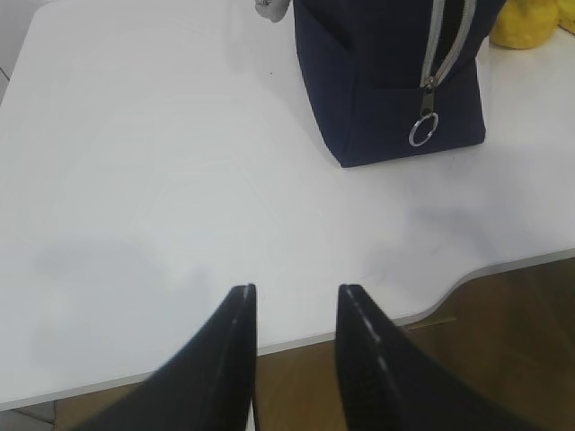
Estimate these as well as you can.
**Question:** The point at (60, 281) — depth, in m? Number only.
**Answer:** 0.376

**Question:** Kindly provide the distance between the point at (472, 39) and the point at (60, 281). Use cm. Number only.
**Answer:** 38.1

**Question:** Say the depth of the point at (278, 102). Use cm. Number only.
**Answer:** 49.5

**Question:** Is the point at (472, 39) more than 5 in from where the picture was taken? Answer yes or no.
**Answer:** yes

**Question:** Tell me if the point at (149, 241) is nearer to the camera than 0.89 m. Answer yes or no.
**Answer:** yes

